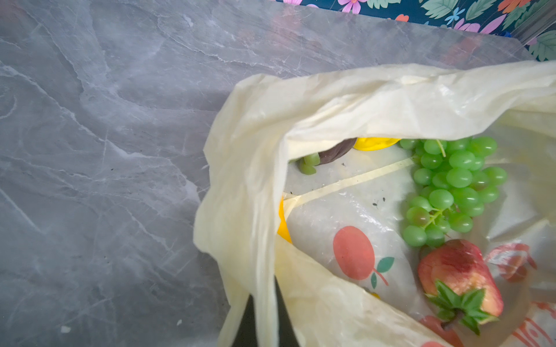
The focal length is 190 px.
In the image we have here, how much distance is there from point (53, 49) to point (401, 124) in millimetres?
338

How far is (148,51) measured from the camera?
0.756 ft

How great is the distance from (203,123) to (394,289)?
23.5cm

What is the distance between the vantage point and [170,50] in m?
0.238

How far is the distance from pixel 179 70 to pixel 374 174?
0.824 ft

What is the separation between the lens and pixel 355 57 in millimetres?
310

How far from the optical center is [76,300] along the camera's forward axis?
13.2 centimetres

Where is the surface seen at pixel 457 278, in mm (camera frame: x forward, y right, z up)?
(151, 149, -75)

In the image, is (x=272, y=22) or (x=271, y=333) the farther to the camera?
(x=272, y=22)

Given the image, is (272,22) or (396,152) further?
(272,22)

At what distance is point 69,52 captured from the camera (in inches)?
8.24

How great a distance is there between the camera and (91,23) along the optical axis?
9.12 inches

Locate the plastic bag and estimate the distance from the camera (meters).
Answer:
[360, 99], 0.102 meters

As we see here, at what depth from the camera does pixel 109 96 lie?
0.197m

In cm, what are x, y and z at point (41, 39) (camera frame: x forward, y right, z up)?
(20.9, -24.4, 13.9)

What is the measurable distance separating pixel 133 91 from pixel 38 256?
0.504ft

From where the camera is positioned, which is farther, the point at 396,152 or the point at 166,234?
the point at 396,152

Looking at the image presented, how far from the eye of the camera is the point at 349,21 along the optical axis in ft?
1.174
